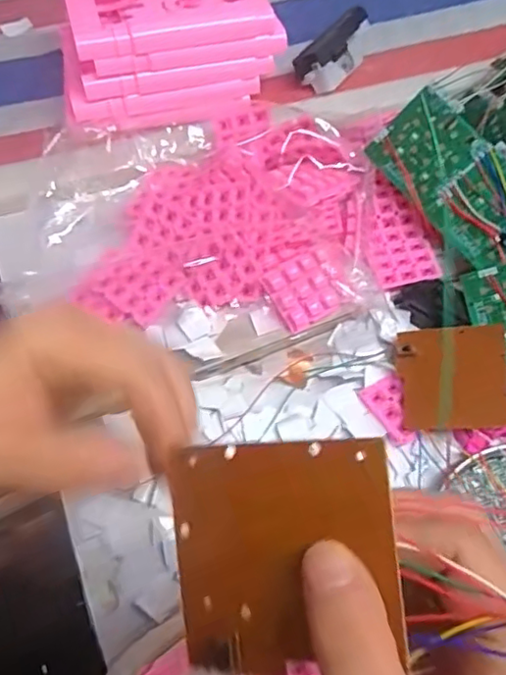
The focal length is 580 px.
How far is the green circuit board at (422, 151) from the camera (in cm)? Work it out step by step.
Endpoints: (392, 182), (461, 113)
Physical size ≈ 7.6 cm
Size in the image = √((461 − 392)² + (182 − 113)²) = 98 px
Distance from the camera = focal length × physical size / size in the image = 580 × 7.6 / 98 = 45.0 cm
